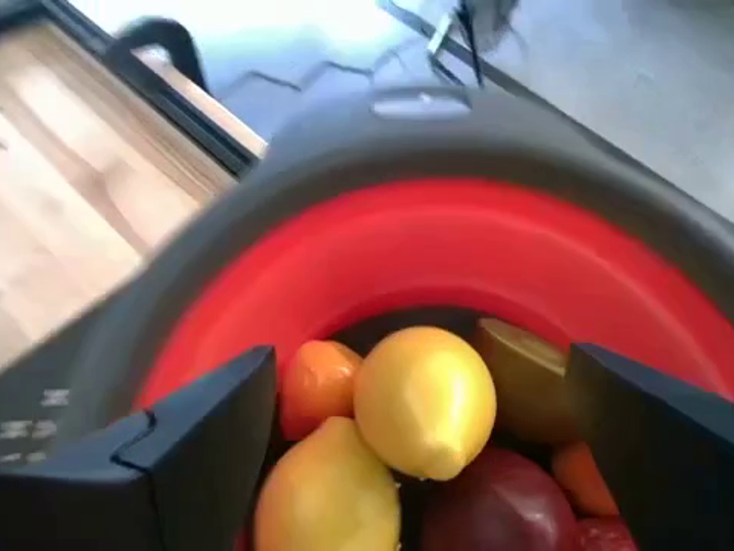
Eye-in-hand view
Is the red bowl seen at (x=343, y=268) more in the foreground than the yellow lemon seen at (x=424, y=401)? no
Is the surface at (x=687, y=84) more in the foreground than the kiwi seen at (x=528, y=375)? no
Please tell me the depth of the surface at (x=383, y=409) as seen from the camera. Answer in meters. 0.137 meters
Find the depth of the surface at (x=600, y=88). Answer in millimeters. 1765 millimeters
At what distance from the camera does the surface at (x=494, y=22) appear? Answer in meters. 1.720 meters
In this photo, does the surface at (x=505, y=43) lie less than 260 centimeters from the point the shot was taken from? yes
